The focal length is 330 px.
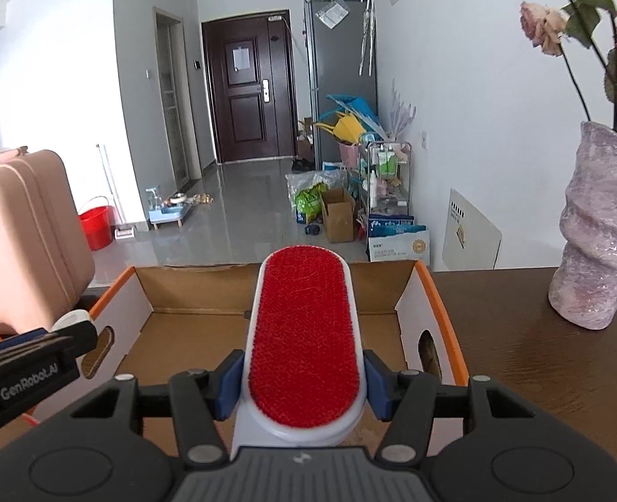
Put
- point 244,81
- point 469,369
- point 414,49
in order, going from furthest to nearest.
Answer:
point 244,81 > point 414,49 > point 469,369

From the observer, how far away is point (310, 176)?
8.383 feet

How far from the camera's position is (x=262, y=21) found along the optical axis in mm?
3503

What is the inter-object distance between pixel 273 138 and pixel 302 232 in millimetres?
2450

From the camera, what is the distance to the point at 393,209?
183.4 cm

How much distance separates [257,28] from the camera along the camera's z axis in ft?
11.65

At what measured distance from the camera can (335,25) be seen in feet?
7.18

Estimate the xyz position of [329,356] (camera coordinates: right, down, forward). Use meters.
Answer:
(0.008, 0.041, 0.123)

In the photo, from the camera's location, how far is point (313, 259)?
0.18 m

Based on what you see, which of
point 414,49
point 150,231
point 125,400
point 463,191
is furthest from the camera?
point 150,231

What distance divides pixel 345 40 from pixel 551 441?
2.83 metres

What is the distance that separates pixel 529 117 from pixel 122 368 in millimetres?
971

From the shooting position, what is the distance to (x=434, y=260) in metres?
1.45

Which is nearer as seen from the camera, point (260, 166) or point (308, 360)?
point (308, 360)

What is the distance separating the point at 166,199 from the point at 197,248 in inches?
41.42

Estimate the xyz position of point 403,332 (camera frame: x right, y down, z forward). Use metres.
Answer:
(0.095, 0.081, 0.313)

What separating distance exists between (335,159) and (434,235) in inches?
56.93

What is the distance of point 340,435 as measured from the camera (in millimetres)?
99

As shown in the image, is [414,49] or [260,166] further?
[260,166]

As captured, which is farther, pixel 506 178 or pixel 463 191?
pixel 463 191

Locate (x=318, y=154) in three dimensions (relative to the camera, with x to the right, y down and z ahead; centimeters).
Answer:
(9.0, -82.8, 276.0)

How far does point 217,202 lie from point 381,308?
288.3 cm

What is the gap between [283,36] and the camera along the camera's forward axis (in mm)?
3614
